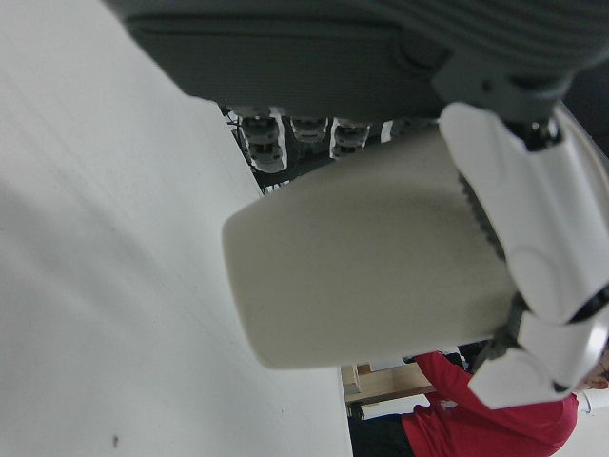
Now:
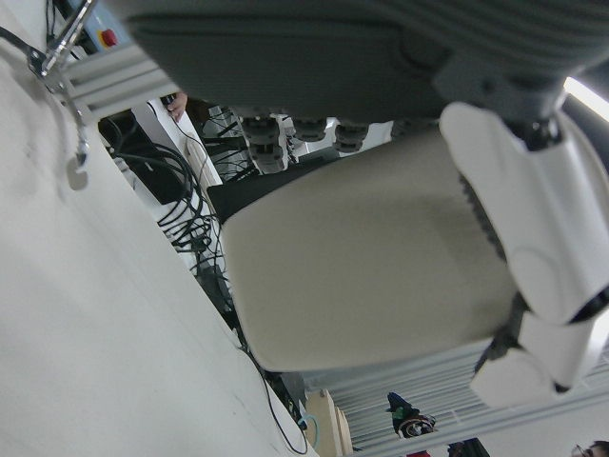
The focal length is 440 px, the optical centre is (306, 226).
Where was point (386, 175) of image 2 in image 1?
moved
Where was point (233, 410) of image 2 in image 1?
hidden
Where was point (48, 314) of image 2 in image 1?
[99, 69]
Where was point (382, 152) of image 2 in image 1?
on the gripper
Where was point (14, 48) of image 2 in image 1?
out of view
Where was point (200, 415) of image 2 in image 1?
hidden
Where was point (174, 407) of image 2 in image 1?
[215, 219]
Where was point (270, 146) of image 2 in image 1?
on the gripper
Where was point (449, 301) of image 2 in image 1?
moved
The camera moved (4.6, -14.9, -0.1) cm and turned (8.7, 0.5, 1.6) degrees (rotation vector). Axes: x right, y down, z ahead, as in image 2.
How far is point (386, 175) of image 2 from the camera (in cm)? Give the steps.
Same point in image 1: it moved, so can't triangulate
Estimated depth ≈ 11.6 cm
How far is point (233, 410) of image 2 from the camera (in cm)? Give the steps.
Same point in image 1: hidden, so can't triangulate
Estimated depth ≈ 74.6 cm
